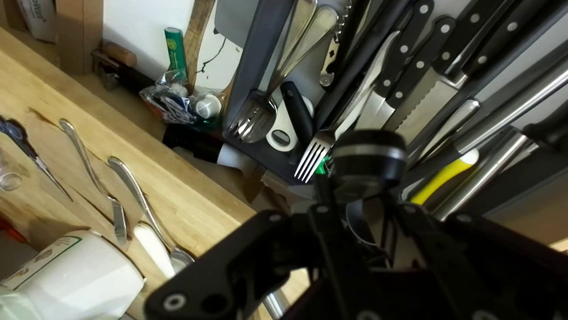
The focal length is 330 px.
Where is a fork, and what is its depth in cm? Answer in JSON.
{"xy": [326, 137], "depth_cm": 41.2}
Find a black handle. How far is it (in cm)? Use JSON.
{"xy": [444, 26], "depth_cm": 30.6}
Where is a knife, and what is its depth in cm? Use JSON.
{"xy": [446, 74], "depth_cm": 32.6}
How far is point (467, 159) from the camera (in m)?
0.357
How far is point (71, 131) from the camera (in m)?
0.359
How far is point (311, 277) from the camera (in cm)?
11.9
